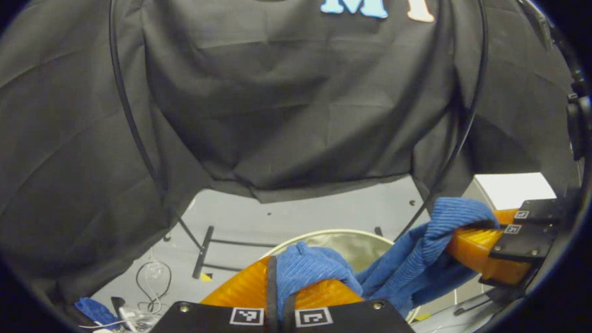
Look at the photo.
depth separation the spot at (162,91) to the spot at (361,183)	13.8 inches
the spot at (267,45) distance to camera	30.7 inches
the spot at (195,133) z distance from camera	40.3 inches
the spot at (370,103) camera range	37.5 inches
